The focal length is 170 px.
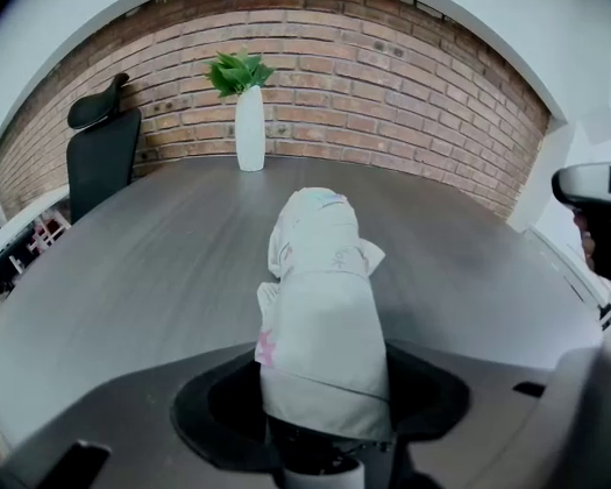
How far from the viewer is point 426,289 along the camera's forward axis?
0.156 meters

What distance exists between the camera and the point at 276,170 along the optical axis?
44.8cm

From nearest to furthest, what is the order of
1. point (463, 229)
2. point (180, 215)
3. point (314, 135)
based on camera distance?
point (180, 215) → point (463, 229) → point (314, 135)

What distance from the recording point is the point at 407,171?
25.37 inches

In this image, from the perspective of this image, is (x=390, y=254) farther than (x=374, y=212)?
No

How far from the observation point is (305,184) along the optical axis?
372 millimetres

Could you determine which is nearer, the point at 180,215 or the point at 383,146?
the point at 180,215

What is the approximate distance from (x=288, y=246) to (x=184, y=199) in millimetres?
280

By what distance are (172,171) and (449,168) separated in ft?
3.471

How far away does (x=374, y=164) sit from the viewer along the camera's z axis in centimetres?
63.8

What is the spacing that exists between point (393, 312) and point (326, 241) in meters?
0.092

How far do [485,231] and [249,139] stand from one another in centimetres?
62.2

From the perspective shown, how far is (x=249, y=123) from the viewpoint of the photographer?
370mm

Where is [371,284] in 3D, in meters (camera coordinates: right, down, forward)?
(0.064, 0.039, 0.158)

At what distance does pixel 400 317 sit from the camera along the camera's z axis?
0.130 m

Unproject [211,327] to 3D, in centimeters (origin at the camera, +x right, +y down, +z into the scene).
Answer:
(-7.1, 6.0, 11.5)

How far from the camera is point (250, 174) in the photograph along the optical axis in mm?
415

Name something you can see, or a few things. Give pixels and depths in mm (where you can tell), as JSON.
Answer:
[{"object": "chair", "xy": [101, 149]}, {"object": "table", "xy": [125, 284]}, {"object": "brick wall", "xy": [416, 86]}, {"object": "white vase", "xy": [249, 130], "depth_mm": 379}, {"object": "umbrella", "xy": [322, 319], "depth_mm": 71}]
